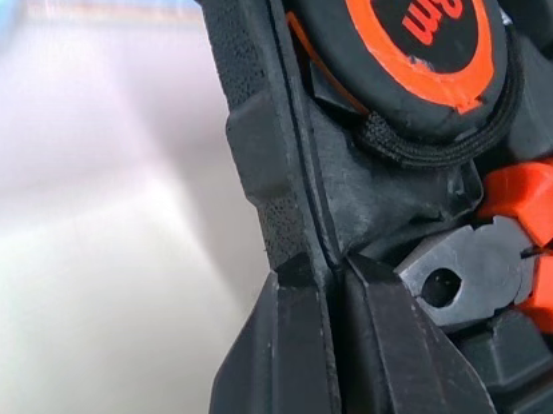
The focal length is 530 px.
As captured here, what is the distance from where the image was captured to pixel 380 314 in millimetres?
74

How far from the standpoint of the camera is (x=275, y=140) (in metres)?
0.095

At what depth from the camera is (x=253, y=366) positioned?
0.216 feet

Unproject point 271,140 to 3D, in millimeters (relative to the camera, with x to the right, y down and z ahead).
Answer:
(-1, -12, 96)

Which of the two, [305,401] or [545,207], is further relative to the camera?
[545,207]

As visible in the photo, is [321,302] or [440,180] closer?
[321,302]

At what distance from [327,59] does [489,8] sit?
0.047m

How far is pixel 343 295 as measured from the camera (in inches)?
3.48

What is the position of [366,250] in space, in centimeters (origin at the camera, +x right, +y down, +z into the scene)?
(1.8, 0.9, 10.7)

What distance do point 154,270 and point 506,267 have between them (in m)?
0.110

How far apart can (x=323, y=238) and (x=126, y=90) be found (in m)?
0.186

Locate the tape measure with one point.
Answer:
(425, 16)

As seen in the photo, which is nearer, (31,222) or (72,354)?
(72,354)

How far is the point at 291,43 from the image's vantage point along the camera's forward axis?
98 millimetres

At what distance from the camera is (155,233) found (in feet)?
0.622

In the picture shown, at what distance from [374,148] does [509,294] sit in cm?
4.5

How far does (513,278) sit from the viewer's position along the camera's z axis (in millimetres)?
115

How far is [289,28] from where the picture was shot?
3.87 inches
